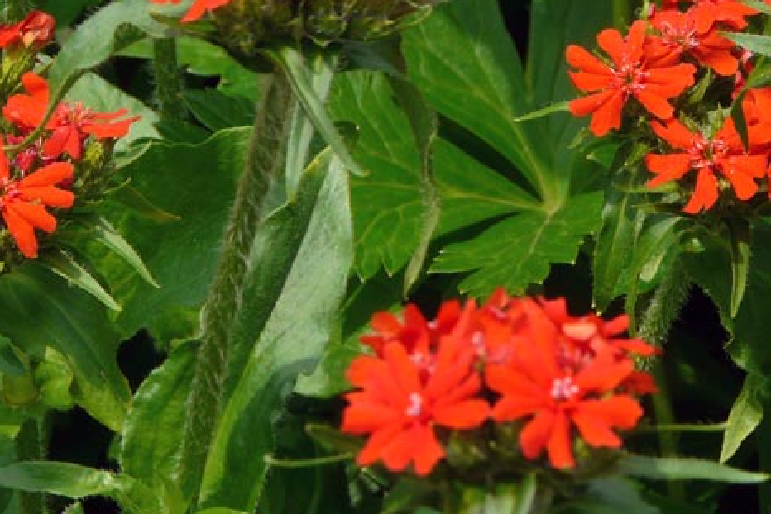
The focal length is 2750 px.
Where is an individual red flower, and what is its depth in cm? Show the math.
Pixel: (561, 392)
Endpoints: (510, 357), (627, 428)
Size in pixels = sqrt((627 - 510)^2 + (428 - 357)^2) = 137 px
Actual size: about 2.7 cm
Distance from the camera = focal length * actual size / size in pixels = 2750 * 2.7 / 137 = 54.2 cm
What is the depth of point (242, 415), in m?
0.677
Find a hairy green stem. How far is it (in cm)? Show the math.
Pixel: (232, 280)
Endpoints: (186, 498), (278, 71)
Size in pixels = sqrt((278 - 186)^2 + (498 - 71)^2) = 437 px
Actual size: about 10.3 cm
Distance from the camera = focal length * actual size / size in pixels = 2750 * 10.3 / 437 = 64.8 cm
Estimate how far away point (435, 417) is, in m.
0.533
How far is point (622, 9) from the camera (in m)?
0.862
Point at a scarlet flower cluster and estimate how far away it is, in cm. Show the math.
Pixel: (492, 380)
Endpoints: (346, 397), (647, 374)
Size in pixels = sqrt((647 - 346)^2 + (397 - 374)^2) = 302 px
Actual size: about 5.9 cm
Distance from the camera = focal length * actual size / size in pixels = 2750 * 5.9 / 302 = 53.7 cm
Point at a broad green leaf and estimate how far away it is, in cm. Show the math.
Pixel: (280, 328)
Endpoints: (224, 503), (333, 159)
Size in pixels = sqrt((333 - 224)^2 + (503 - 159)^2) = 361 px
Actual size: about 8.9 cm
Distance from the camera = focal length * actual size / size in pixels = 2750 * 8.9 / 361 = 67.8 cm
